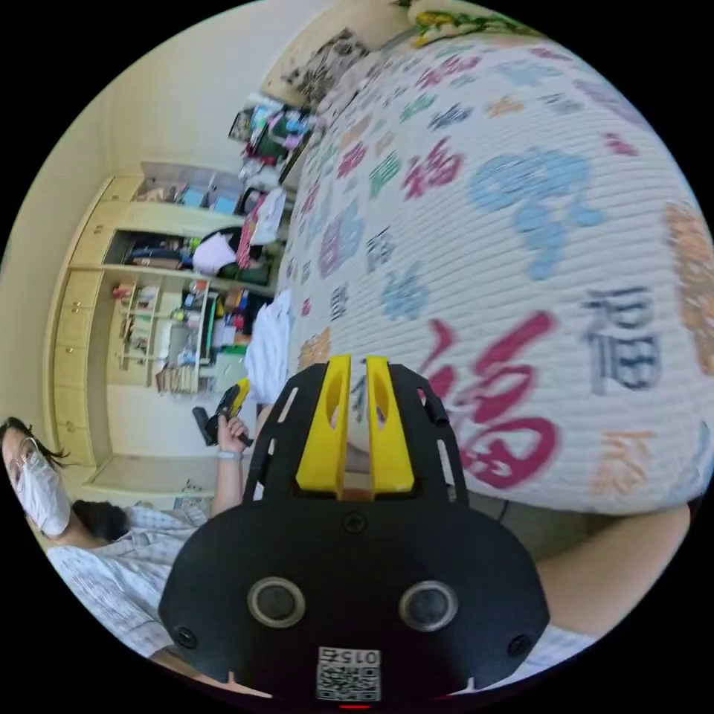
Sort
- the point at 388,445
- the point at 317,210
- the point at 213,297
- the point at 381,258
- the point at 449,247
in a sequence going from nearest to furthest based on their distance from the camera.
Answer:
the point at 388,445 < the point at 449,247 < the point at 381,258 < the point at 317,210 < the point at 213,297

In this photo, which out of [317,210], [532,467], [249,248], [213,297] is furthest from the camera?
[213,297]

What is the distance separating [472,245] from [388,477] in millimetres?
265

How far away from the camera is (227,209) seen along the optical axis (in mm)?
2123

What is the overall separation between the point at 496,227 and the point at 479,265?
5.4 centimetres

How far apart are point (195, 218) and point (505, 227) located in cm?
318.0

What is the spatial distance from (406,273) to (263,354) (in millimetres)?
584

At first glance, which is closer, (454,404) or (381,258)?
(454,404)

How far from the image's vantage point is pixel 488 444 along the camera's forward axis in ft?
0.61

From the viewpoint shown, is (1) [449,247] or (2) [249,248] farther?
(2) [249,248]

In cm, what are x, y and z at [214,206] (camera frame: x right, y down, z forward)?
(-199.9, -215.9, 199.5)

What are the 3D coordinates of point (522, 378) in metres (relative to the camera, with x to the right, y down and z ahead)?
(0.160, 0.016, 0.166)

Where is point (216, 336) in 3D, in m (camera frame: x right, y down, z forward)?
(-1.832, -0.331, 2.328)

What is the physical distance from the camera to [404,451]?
0.223ft

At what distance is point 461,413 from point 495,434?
0.05 meters

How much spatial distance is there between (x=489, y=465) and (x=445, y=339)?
0.15 metres

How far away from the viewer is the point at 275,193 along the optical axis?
129.5 cm

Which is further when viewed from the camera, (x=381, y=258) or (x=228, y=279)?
(x=228, y=279)

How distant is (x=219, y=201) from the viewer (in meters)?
2.03

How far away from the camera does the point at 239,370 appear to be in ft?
7.58

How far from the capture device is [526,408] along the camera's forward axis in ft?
0.53

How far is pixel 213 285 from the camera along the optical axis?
6.839ft

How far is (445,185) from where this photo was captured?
23.0 cm
